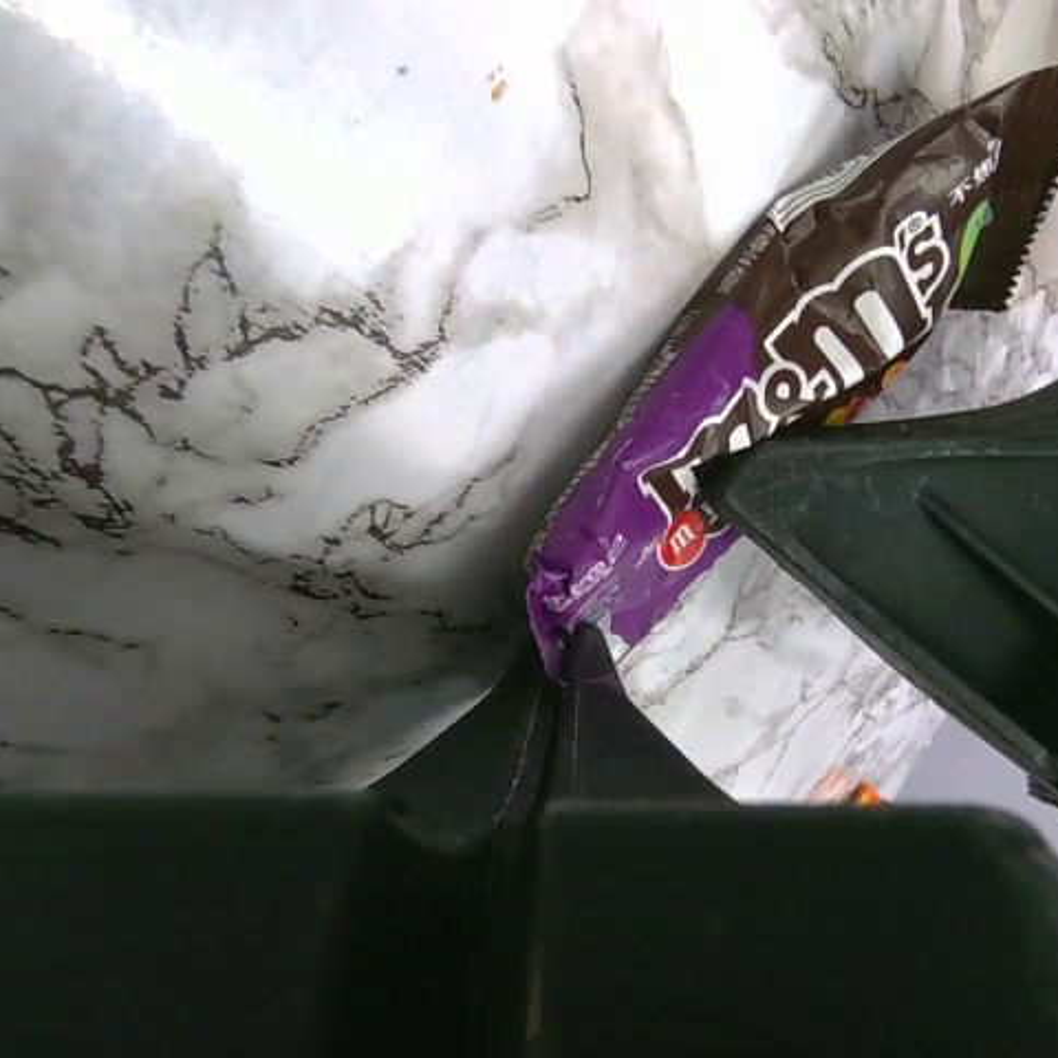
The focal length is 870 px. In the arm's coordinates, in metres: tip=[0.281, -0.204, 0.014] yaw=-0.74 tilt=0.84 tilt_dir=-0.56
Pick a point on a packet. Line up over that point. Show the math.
Packet: at (834, 287)
Where the gripper would land: (547, 635)
Gap right in the image ≈ 0.050 m
Gap up in the image ≈ 0.052 m
Image right, in the arm's axes = (cos(yaw), sin(yaw)) = (cos(-0.74), sin(-0.74)) = (0.738, -0.674)
Image up, in the arm's axes = (-sin(yaw), cos(yaw)) = (0.674, 0.738)
Move = gap right × image right + gap up × image up = 0.050 × (0.738, -0.674) + 0.052 × (0.674, 0.738) = (0.072, 0.005) m
Target = tip + move = (0.281, -0.204) + (0.072, 0.005) = (0.353, -0.199) m
Length of the move = √(0.072² + 0.005²) = 0.072 m
Already lined up (within 0.02 m)? 0.072 ≥ 0.02, so no
